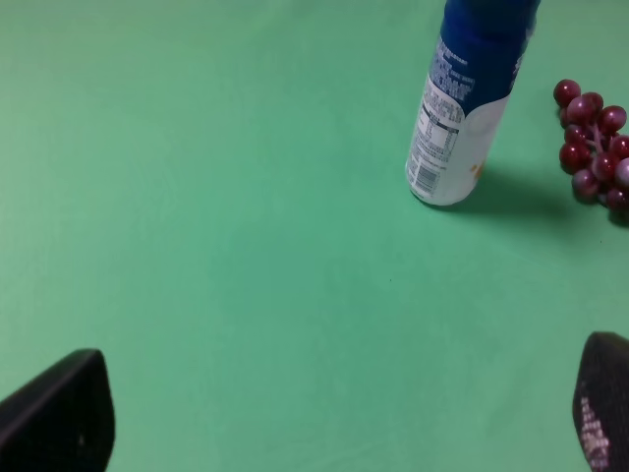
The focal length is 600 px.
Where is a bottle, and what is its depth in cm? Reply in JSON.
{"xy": [486, 33], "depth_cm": 29.7}
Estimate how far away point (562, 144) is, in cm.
45.7
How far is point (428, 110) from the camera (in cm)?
36.1
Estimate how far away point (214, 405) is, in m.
0.35
